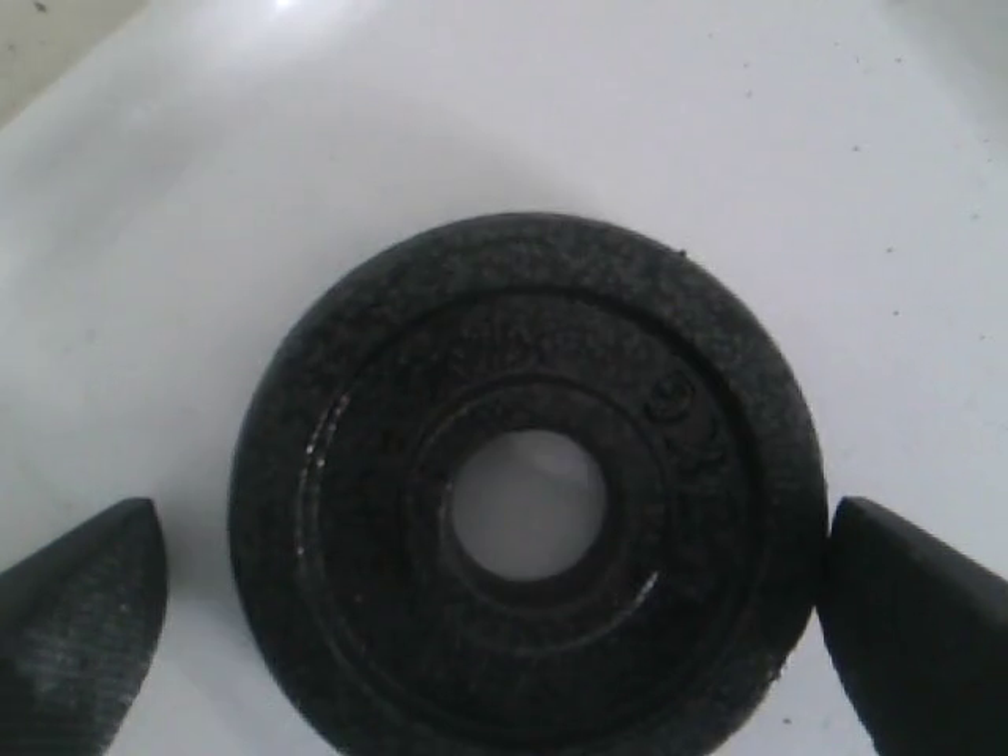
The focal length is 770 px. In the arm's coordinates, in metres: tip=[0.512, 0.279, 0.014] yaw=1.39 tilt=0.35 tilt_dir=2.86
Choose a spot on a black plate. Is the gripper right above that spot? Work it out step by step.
Black plate: at (361, 473)
Going straight down, the gripper lands at: (494, 535)
Gap right in the image ≈ -0.021 m
Gap up in the image ≈ 0.013 m
Image right, in the arm's axes = (cos(yaw), sin(yaw)) = (cos(1.39), sin(1.39)) = (0.180, 0.984)
Image up, in the arm's axes = (-sin(yaw), cos(yaw)) = (-0.984, 0.180)
Move = gap right · image right + gap up · image up = -0.021 · (0.180, 0.984) + 0.013 · (-0.984, 0.180) = (-0.017, -0.018) m
Target = tip + move = (0.512, 0.279) + (-0.017, -0.018) = (0.495, 0.261) m
Length of the move = √((-0.017)² + (-0.018)²) = 0.025 m
Lined up (within 0.02 m)? 0.025 ≥ 0.02, so no
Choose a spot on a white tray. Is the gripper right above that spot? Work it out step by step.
White tray: at (237, 189)
Going straight down, the gripper lands at: (494, 535)
Gap right in the image ≈ -0.045 m
Gap up in the image ≈ 0.058 m
Image right, in the arm's axes = (cos(yaw), sin(yaw)) = (cos(1.39), sin(1.39)) = (0.180, 0.984)
Image up, in the arm's axes = (-sin(yaw), cos(yaw)) = (-0.984, 0.180)
Move = gap right · image right + gap up · image up = -0.045 · (0.180, 0.984) + 0.058 · (-0.984, 0.180) = (-0.065, -0.034) m
Target = tip + move = (0.512, 0.279) + (-0.065, -0.034) = (0.447, 0.245) m
Length of the move = √((-0.065)² + (-0.034)²) = 0.073 m
Lined up (within 0.02 m)? 0.073 ≥ 0.02, so no
